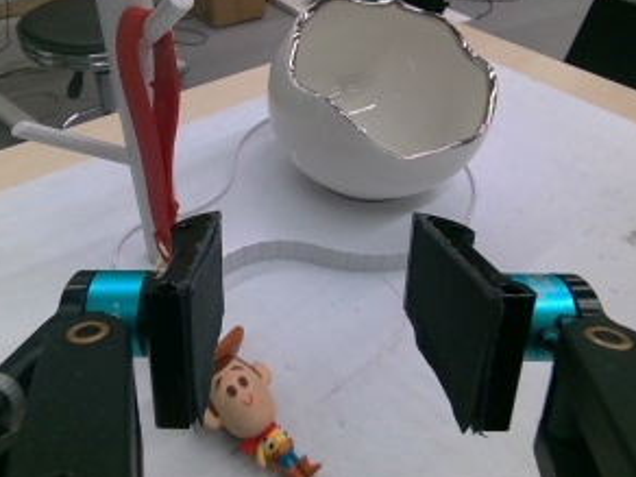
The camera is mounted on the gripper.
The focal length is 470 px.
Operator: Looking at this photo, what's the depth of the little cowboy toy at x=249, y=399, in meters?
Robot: 0.197
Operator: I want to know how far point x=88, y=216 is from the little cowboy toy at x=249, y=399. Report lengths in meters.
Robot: 0.171
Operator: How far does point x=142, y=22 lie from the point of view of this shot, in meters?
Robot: 0.152
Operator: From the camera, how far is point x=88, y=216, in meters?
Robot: 0.289
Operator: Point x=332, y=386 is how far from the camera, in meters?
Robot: 0.229
